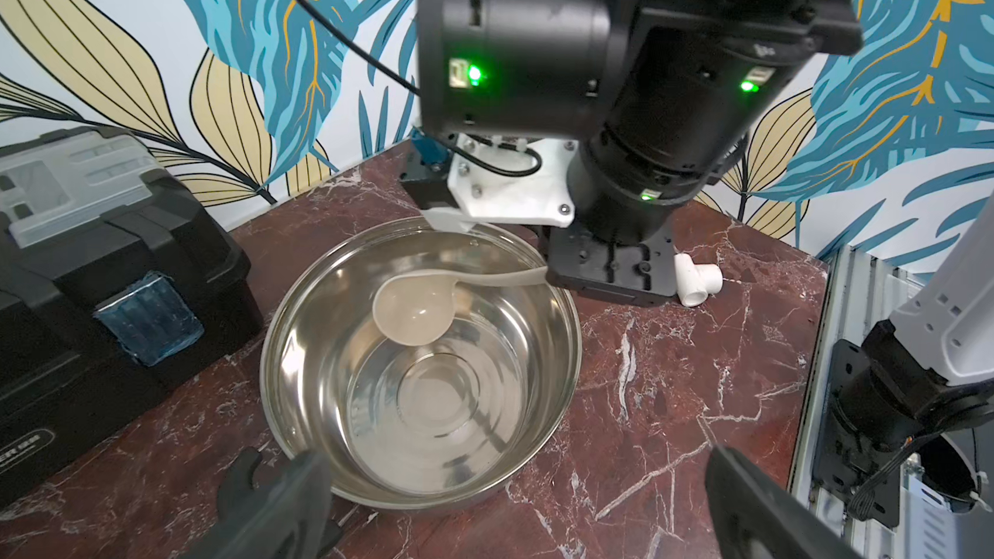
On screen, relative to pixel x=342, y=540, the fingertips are higher.
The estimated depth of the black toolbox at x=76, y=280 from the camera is 28.4 cm.
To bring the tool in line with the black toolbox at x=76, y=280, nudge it left.
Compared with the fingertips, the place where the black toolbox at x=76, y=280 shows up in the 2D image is higher.
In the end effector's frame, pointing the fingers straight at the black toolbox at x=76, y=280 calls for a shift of 31.9 cm to the left and 6.4 cm down.
